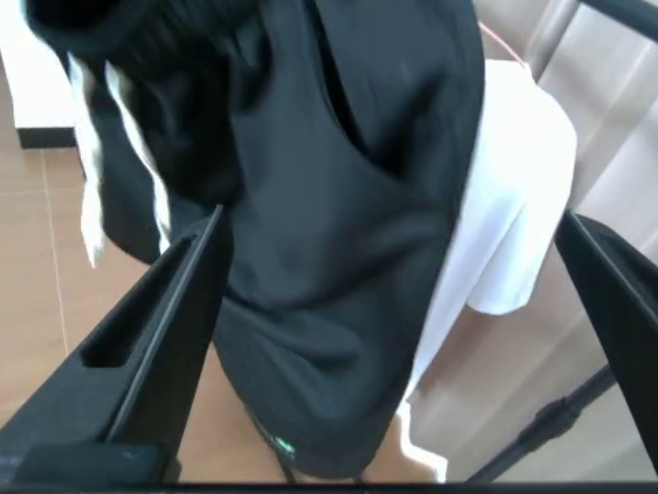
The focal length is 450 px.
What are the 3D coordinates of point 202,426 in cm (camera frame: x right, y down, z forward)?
(-33.1, 47.2, 119.1)

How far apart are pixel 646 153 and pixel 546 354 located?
0.439 m

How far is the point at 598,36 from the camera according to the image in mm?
632

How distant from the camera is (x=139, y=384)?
8.9 cm

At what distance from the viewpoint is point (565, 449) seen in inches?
32.04

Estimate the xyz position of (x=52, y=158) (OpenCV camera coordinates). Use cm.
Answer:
(-103.7, -33.4, 174.0)

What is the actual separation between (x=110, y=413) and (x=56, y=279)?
1.513 metres

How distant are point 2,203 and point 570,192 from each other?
5.535 feet

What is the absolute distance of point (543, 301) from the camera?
2.623 feet

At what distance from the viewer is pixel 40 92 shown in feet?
5.466

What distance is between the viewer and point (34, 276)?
1.371 m

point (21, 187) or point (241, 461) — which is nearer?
point (241, 461)

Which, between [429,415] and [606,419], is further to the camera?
[429,415]

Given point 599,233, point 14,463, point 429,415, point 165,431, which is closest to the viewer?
point 14,463

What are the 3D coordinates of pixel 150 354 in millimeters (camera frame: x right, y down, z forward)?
(-37, 22, 95)

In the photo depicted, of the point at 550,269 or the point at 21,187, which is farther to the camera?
the point at 21,187

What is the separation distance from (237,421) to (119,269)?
634 mm

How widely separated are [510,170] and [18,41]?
5.534 feet

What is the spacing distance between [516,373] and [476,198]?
0.479m

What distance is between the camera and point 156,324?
103mm

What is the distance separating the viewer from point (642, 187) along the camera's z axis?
0.617m

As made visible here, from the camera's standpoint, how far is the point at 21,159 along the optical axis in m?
1.687

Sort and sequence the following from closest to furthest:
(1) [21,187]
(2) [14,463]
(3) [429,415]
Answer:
(2) [14,463]
(3) [429,415]
(1) [21,187]
